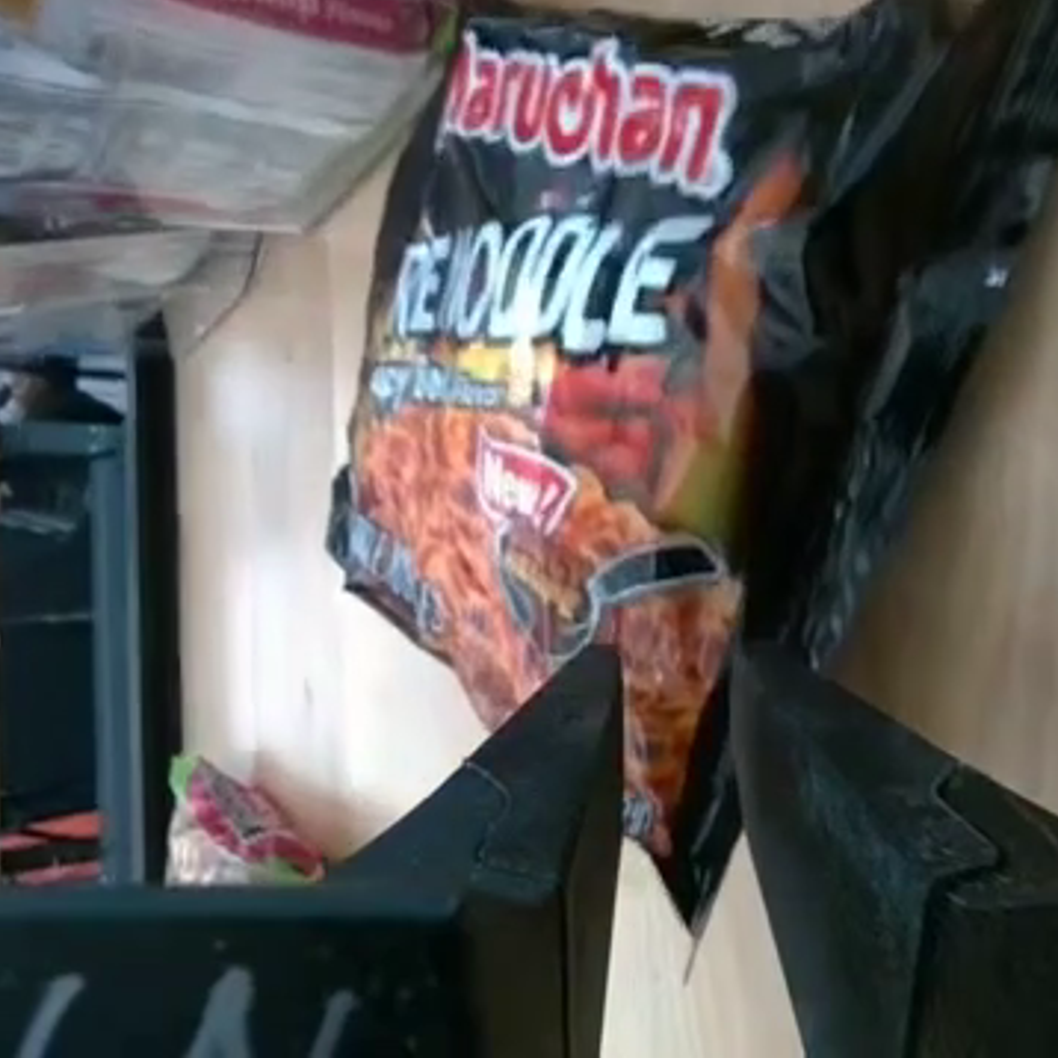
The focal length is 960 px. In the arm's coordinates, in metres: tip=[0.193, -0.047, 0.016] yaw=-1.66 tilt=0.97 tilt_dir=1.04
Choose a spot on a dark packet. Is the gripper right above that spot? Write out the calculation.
Dark packet: pixel (648, 379)
Spot straight below the gripper: (859, 680)
Gap right in the image ≈ -0.012 m
Gap up in the image ≈ 0.039 m
Image right, in the arm's axes = (cos(yaw), sin(yaw)) = (cos(-1.66), sin(-1.66)) = (-0.089, -0.996)
Image up, in the arm's axes = (-sin(yaw), cos(yaw)) = (0.996, -0.089)
Move = gap right × image right + gap up × image up = -0.012 × (-0.089, -0.996) + 0.039 × (0.996, -0.089) = (0.040, 0.008) m
Target = tip + move = (0.193, -0.047) + (0.040, 0.008) = (0.233, -0.039) m
Length of the move = √(0.040² + 0.008²) = 0.041 m
Lined up (within 0.02 m)? 0.041 ≥ 0.02, so no
